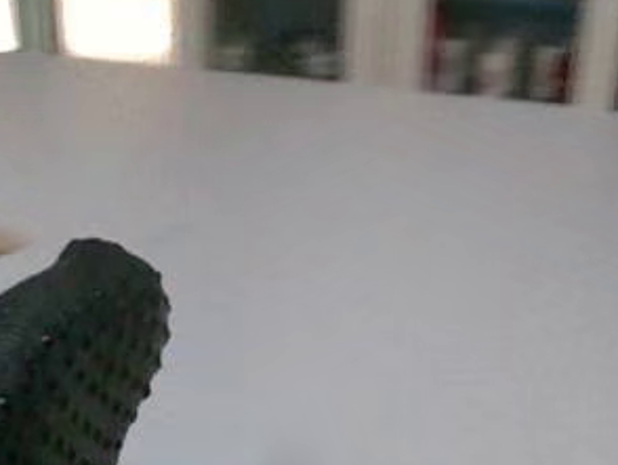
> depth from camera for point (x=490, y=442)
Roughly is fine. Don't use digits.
twenty-eight centimetres
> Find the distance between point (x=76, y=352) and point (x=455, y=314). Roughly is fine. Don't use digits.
twenty-nine centimetres
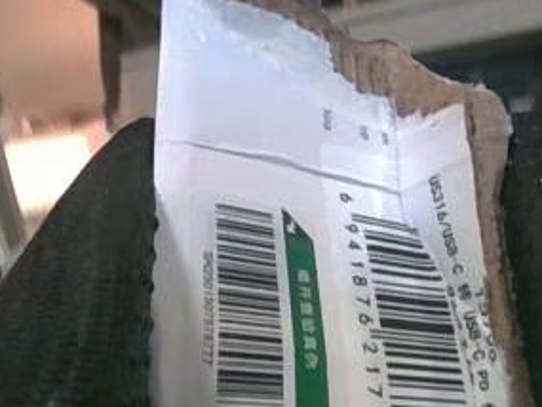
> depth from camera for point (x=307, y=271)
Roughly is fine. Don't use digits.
nine centimetres
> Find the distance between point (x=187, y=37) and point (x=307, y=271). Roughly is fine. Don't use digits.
four centimetres
